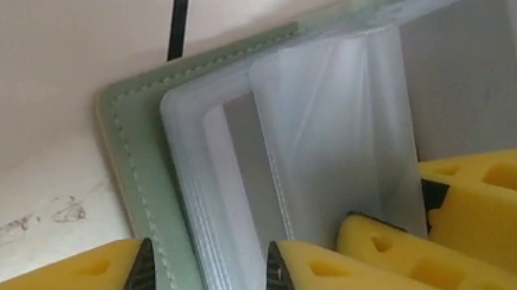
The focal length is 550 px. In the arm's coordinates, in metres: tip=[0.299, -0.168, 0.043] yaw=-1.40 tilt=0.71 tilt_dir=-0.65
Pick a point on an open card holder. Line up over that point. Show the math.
Open card holder: pixel (132, 172)
Where the gripper would land: (125, 217)
Error right in the image ~ 0.002 m
Error up in the image ~ 0.011 m
Image right, in the arm's axes = (cos(yaw), sin(yaw)) = (cos(-1.40), sin(-1.40)) = (0.170, -0.985)
Image up, in the arm's axes = (-sin(yaw), cos(yaw)) = (0.985, 0.170)
Move = error right * image right + error up * image up = 0.002 * (0.170, -0.985) + 0.011 * (0.985, 0.170) = (0.011, 0.000) m
Target = tip + move = (0.299, -0.168) + (0.011, 0.000) = (0.310, -0.168) m
Distance to move = sqrt(0.011**2 + 0.000**2) = 0.011 m
Lined up before the move (within 0.02 m)? 0.011 < 0.02, so yes
